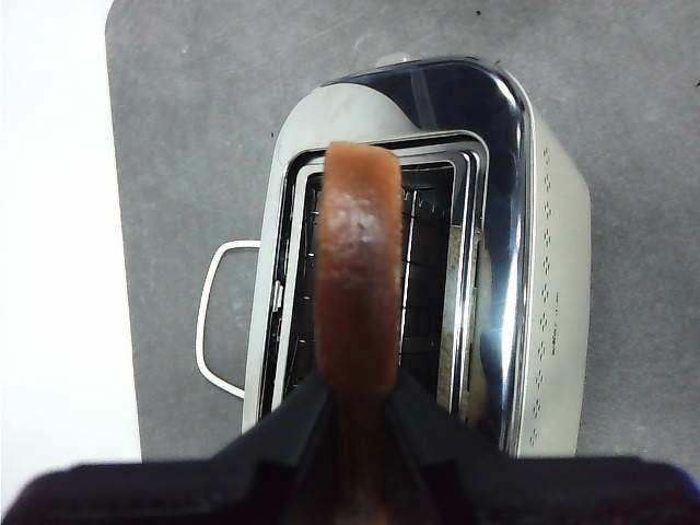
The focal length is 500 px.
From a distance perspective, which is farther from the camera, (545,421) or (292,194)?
(292,194)

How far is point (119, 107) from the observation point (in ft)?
2.396

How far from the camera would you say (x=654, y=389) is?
0.330m

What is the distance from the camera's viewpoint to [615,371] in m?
0.344

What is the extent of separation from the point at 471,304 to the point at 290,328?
108 mm

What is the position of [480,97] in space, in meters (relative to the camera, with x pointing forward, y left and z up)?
(0.230, -0.056, 0.076)

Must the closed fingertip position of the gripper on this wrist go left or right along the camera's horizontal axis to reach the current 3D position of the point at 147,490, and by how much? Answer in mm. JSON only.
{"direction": "left", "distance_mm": 24}

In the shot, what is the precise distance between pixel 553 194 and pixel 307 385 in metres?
0.194

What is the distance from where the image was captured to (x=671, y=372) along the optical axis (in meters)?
0.326

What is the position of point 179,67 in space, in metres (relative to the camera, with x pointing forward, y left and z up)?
(0.662, 0.236, 0.260)

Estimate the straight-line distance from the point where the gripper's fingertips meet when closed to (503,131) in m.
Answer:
0.147

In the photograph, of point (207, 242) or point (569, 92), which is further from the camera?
point (207, 242)

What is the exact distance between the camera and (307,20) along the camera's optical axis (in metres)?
0.544

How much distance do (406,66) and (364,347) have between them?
0.198 metres

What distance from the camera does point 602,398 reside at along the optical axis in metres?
0.346

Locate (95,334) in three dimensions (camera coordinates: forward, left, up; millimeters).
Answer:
(607, 319, -87)

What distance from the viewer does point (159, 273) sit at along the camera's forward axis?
635mm

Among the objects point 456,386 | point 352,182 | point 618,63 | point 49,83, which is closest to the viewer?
point 352,182

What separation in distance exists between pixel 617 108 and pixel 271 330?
292 mm

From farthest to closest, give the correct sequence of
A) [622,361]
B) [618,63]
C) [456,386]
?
[618,63] > [622,361] > [456,386]

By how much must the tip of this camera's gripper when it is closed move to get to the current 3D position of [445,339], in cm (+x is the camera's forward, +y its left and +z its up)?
(9.9, -3.8, -0.5)

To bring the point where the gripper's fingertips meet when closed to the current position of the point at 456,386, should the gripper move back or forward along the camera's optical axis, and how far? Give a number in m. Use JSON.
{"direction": "forward", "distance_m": 0.095}

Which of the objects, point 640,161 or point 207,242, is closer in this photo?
point 640,161

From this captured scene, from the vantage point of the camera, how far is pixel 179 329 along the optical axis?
60.2cm

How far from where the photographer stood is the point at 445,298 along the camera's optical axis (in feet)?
0.736

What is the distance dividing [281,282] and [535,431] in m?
0.154
